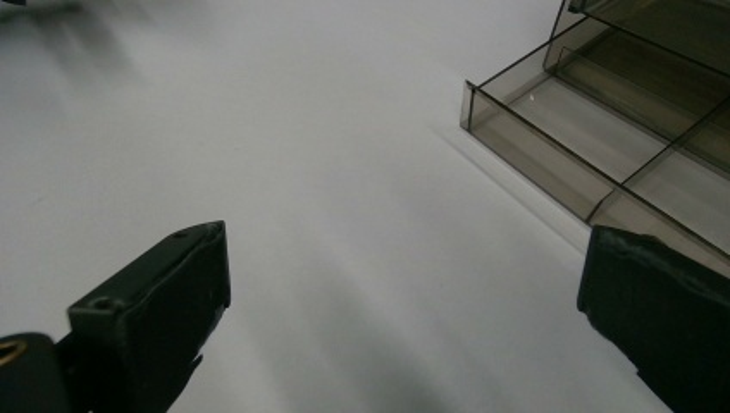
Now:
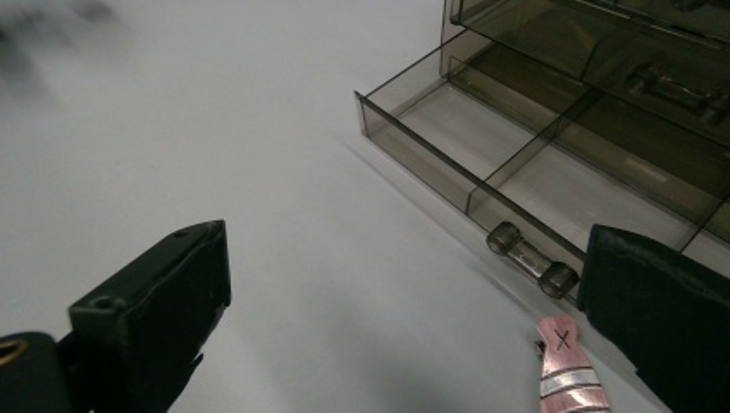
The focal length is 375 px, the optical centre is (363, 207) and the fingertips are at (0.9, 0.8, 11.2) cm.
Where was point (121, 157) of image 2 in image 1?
[203, 137]
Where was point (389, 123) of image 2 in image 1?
[501, 115]
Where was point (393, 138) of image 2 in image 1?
[496, 133]
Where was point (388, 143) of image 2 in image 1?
[490, 138]
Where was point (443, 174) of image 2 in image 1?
[556, 176]
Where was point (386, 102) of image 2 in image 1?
[492, 94]
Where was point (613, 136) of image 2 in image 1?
out of view
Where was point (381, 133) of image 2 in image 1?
[483, 127]
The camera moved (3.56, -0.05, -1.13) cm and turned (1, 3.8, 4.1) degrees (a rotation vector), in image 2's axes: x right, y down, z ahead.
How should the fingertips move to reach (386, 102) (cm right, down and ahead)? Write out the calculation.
In image 1: (492, 94)
Lens distortion: small
With the camera's turn undone = (492, 94) rotated by (-1, -3.8, -4.1) degrees = (456, 95)
Parallax in x = 456 - 386 = 70 px
Pixels from centre = 456 - 363 = 93 px
Depth = (focal length · move right - pixels from centre · move ahead) / parallax = (375 · 3.56 - 93 · (-1.13)) / 70 = (1335 - (-105.09)) / 70 = 1440.09 / 70 = 20.6 cm
Right of the camera = (x - centre x) · depth / focal length = (386 - 363) · 20.6 / 375 = 1.3 cm
Down from the camera = (y - centre y) · depth / focal length = (102 - 207) · 20.6 / 375 = -5.8 cm
Offset = (right, down, depth) - fingertips = (1.3, -5.8, 20.6) - (0.9, 0.8, 11.2) = (0.4, -6.6, 9.4) cm
Is that point where the fingertips would close? no
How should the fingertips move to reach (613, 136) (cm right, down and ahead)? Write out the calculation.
In image 1: out of view, so can't triangulate
Depth by eye ≈ 19.0 cm
Right of the camera = (x - centre x) · depth / focal length = (613 - 363) · 19.0 / 375 = 12.7 cm
Down from the camera = (y - centre y) · depth / focal length = (136 - 207) · 19.0 / 375 = -3.6 cm
Offset = (right, down, depth) - fingertips = (12.7, -3.6, 19.0) - (0.9, 0.8, 11.2) = (11.8, -4.4, 7.8) cm
Is that point where the fingertips would close? no
